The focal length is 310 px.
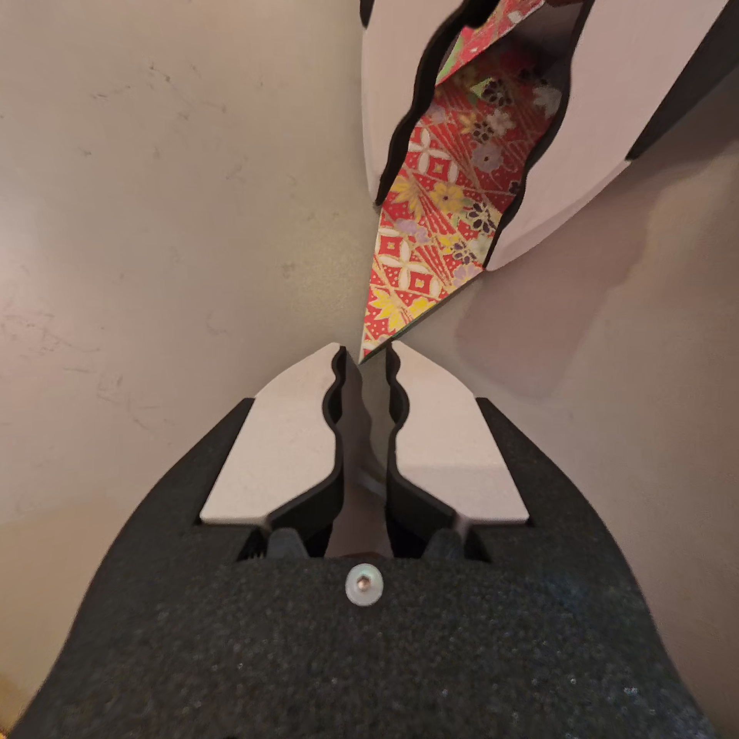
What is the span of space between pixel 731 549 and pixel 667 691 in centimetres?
14.9

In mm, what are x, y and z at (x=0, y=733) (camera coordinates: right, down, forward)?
(-173, 170, 145)

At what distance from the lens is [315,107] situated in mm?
155

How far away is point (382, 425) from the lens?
14.5 cm

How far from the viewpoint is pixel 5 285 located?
0.522ft

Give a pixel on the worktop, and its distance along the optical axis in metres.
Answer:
(160,200), 0.157 metres

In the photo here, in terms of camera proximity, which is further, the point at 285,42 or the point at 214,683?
the point at 285,42

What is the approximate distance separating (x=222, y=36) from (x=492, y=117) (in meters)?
0.144

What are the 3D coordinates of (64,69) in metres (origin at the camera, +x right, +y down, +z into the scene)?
(-0.161, -0.158, 0.163)

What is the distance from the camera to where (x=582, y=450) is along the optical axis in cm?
13.9

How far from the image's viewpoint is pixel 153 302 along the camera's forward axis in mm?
154

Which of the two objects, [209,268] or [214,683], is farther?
[209,268]

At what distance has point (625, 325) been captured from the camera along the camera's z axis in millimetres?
140

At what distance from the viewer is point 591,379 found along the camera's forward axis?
0.460ft

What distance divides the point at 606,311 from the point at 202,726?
179 millimetres

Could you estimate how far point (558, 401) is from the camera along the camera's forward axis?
14.0 cm

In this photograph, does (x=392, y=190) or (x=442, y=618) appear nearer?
(x=442, y=618)

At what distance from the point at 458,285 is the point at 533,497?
0.335 feet
